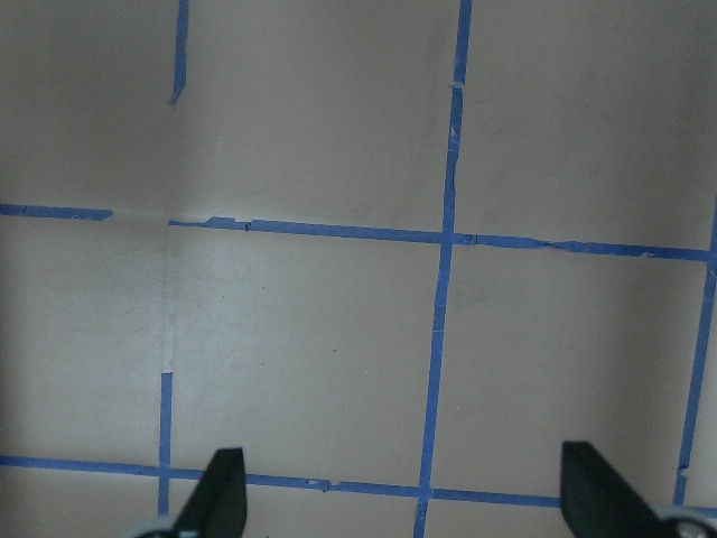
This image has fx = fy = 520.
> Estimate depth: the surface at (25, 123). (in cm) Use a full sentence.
The surface at (25, 123) sits 46.4 centimeters from the camera.
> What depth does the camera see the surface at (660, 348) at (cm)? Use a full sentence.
The range from the camera to the surface at (660, 348) is 47.3 centimeters.
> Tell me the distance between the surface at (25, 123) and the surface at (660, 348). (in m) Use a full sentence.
The estimated distance from the surface at (660, 348) to the surface at (25, 123) is 0.608 meters.
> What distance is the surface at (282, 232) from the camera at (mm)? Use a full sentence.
The estimated depth of the surface at (282, 232) from the camera is 470 millimeters.
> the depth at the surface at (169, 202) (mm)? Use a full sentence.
The surface at (169, 202) sits 469 millimeters from the camera.
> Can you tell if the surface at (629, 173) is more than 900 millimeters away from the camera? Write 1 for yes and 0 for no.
0
